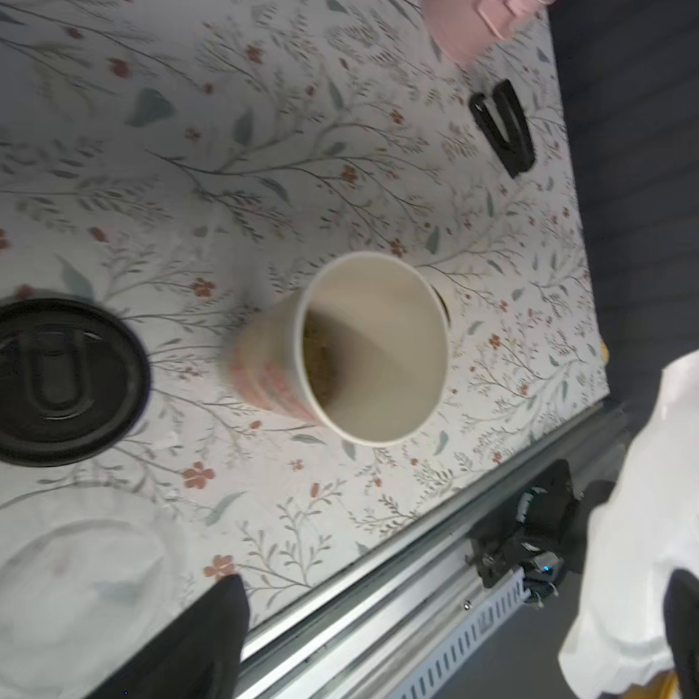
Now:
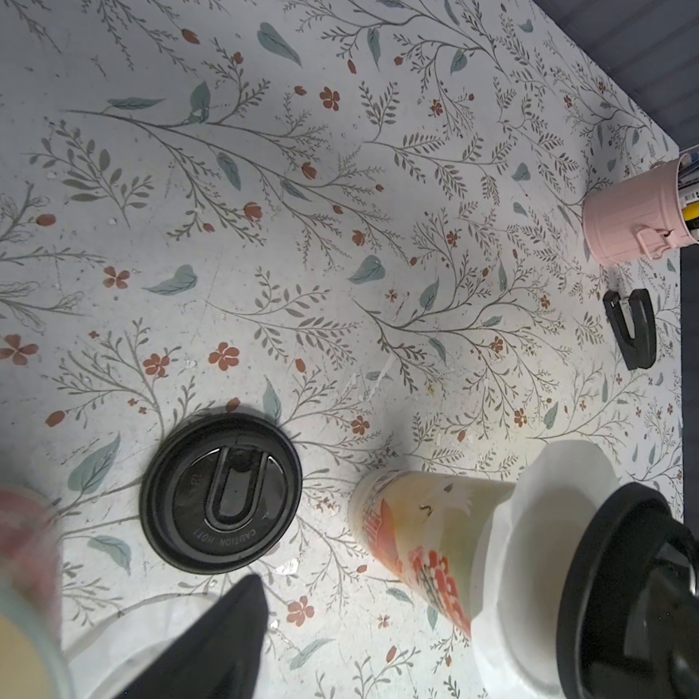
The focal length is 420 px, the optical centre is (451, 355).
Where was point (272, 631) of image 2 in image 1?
[172, 499]
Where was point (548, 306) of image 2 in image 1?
[403, 122]
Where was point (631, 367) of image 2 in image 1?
[514, 174]
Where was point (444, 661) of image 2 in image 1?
[374, 483]
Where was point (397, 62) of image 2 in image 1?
out of view
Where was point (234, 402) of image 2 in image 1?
[25, 289]
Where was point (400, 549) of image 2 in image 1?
[251, 378]
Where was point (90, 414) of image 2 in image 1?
out of view
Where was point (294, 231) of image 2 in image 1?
[20, 69]
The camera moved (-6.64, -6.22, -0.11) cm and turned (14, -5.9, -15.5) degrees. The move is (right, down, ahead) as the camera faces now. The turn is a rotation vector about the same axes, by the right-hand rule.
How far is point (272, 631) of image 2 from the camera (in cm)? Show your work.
Match in image 1: (172, 499)
Lens distortion: small, but non-square pixels can throw off triangulation
Depth by eye ≈ 27.5 cm
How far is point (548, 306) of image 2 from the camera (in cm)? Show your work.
Match in image 1: (403, 122)
Lens distortion: small, but non-square pixels can throw off triangulation
Depth by eye ≈ 47.3 cm
